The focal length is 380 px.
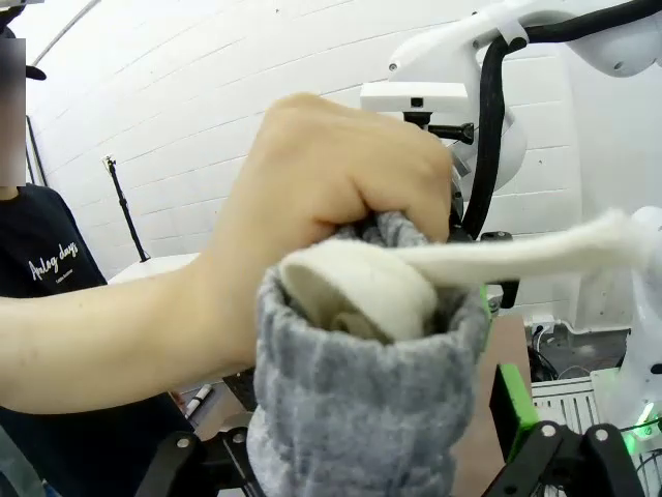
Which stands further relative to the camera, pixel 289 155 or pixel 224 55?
pixel 224 55

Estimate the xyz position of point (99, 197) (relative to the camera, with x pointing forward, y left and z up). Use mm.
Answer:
(2260, 1618, 392)

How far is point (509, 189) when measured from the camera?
1481mm

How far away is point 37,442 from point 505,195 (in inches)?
68.16

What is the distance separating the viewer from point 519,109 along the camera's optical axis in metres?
1.327

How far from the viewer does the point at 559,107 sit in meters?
1.254

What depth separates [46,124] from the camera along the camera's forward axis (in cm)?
213.5

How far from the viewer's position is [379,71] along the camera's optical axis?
146.9 cm

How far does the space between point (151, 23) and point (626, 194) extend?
2.512m

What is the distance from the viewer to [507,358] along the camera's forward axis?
62.1 cm

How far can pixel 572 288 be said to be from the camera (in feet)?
5.144

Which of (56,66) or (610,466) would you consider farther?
(56,66)

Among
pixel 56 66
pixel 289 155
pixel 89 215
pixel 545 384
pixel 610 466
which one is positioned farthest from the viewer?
pixel 89 215

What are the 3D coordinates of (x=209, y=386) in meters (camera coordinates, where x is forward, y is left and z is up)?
(2.014, 0.706, -0.779)

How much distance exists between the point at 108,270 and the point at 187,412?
142.8 cm

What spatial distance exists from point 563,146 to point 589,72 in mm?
346

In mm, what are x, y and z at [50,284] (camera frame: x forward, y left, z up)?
(463, 434, -48)

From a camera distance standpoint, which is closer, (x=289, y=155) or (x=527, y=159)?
(x=289, y=155)

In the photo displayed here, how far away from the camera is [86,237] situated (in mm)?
2493

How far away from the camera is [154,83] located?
1.768 meters

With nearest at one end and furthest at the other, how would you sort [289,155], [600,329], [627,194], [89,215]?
[289,155], [627,194], [600,329], [89,215]

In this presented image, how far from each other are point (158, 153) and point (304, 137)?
7.036ft

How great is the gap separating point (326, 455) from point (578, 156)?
66.08 inches
